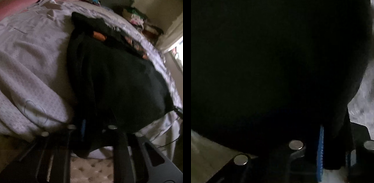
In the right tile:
Find the depth of the small dark garment at (258, 55). No need to be exact.
16cm
Camera distance of the surface at (261, 38)? No need to be exact.
17cm
The surface at (349, 109) is it farther from camera than the surface at (240, 41)?
No
Estimate, in the real 3D scene, the distance from the surface at (349, 109) to the small dark garment at (258, 55). No need to be exact.
9cm
